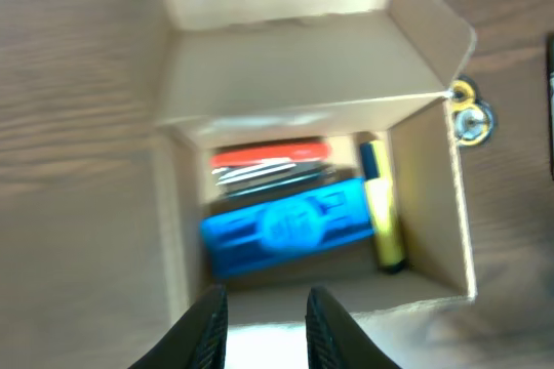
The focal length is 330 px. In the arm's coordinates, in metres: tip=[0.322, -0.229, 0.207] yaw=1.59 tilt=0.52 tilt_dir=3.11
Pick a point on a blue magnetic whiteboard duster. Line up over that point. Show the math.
Blue magnetic whiteboard duster: at (278, 231)
Going straight down, the gripper lands at: (256, 239)
Error right in the picture ≈ 0.018 m
Error up in the picture ≈ 0.008 m
Picture right, in the arm's axes = (cos(yaw), sin(yaw)) = (cos(1.59), sin(1.59)) = (-0.019, 1.000)
Picture up, in the arm's axes = (-sin(yaw), cos(yaw)) = (-1.000, -0.019)
Move = error right × picture right + error up × picture up = 0.018 × (-0.019, 1.000) + 0.008 × (-1.000, -0.019) = (-0.008, 0.018) m
Goal = tip + move = (0.322, -0.229) + (-0.008, 0.018) = (0.314, -0.211) m
Distance to move = √((-0.008)² + 0.018²) = 0.01970 m
Lined up before the move (within 0.02 m)? 0.01970 < 0.02, so yes
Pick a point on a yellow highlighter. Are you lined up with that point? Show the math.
Yellow highlighter: at (374, 157)
Going straight down, the gripper lands at: (256, 239)
Error right in the picture ≈ 0.102 m
Error up in the picture ≈ 0.072 m
Picture right, in the arm's axes = (cos(yaw), sin(yaw)) = (cos(1.59), sin(1.59)) = (-0.019, 1.000)
Picture up, in the arm's axes = (-sin(yaw), cos(yaw)) = (-1.000, -0.019)
Move = error right × picture right + error up × picture up = 0.102 × (-0.019, 1.000) + 0.072 × (-1.000, -0.019) = (-0.074, 0.101) m
Goal = tip + move = (0.322, -0.229) + (-0.074, 0.101) = (0.248, -0.128) m
Distance to move = √((-0.074)² + 0.101²) = 0.125 m
Lined up (within 0.02 m)? 0.125 ≥ 0.02, so no
